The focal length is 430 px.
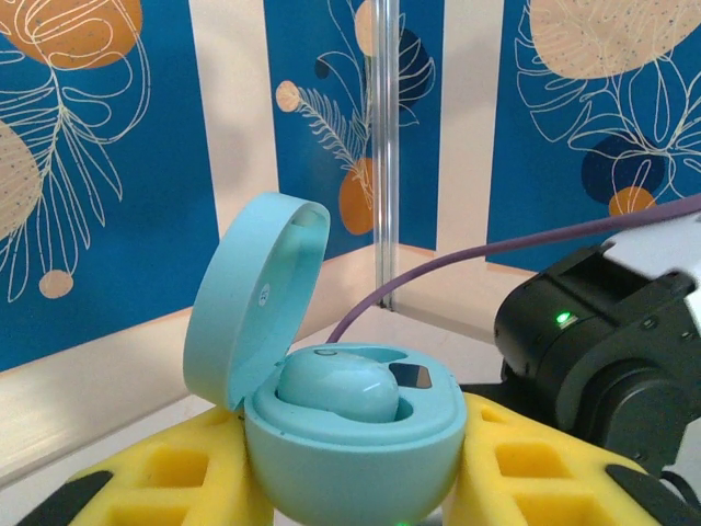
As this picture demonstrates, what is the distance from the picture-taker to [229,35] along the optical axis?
2.069 ft

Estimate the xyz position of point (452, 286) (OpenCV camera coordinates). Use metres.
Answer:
(0.212, 0.050, 0.900)

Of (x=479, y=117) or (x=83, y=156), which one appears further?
(x=479, y=117)

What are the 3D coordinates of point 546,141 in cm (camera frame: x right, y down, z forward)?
(32.2, -19.9, 70.8)

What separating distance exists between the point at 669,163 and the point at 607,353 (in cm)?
58.8

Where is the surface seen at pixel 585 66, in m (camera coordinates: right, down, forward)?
(0.353, -0.295, 0.641)

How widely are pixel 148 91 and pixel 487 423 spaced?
62.0 centimetres

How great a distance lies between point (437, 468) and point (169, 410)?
650 millimetres

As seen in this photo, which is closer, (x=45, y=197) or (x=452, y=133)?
(x=45, y=197)

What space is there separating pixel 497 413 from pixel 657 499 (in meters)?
0.029

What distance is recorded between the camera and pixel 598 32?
621mm

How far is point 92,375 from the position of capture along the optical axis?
22.83 inches

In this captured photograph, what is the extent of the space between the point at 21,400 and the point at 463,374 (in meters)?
0.611

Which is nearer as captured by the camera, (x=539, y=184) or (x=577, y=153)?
(x=577, y=153)

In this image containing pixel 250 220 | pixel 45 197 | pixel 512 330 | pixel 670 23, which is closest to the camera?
pixel 250 220

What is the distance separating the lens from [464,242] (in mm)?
857

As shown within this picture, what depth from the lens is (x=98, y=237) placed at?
553 mm

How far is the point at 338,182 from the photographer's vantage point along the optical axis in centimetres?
85.6

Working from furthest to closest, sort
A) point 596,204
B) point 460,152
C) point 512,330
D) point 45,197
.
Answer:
1. point 460,152
2. point 596,204
3. point 45,197
4. point 512,330

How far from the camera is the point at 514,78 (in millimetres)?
717

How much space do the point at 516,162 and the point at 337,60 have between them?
37.4 centimetres

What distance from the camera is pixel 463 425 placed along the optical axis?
7.5 centimetres

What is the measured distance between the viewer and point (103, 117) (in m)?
0.532
